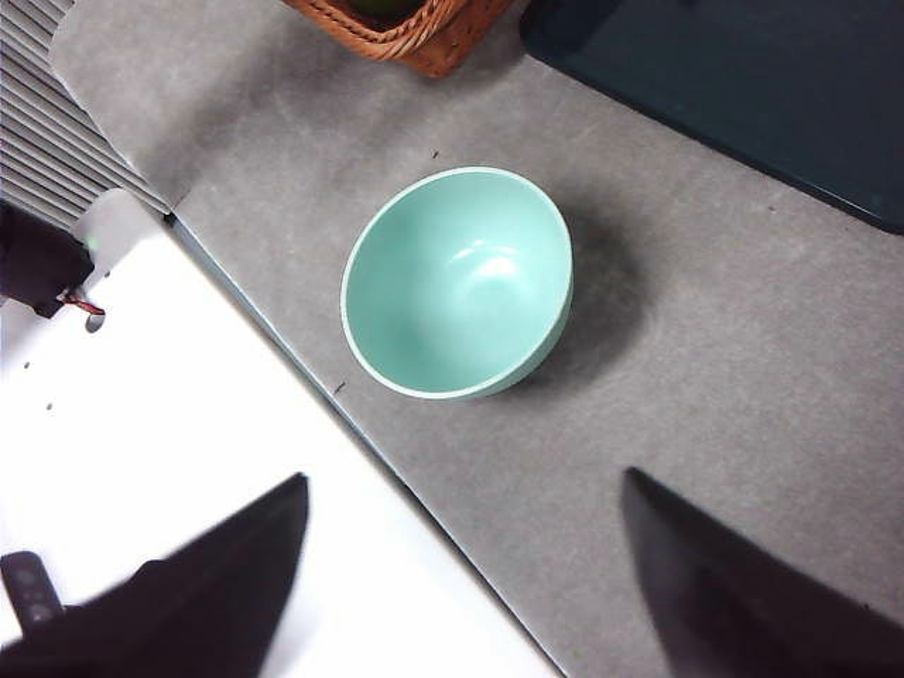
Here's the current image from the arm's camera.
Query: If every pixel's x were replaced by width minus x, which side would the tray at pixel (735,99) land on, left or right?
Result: left
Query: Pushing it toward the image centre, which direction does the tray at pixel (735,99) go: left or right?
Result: left
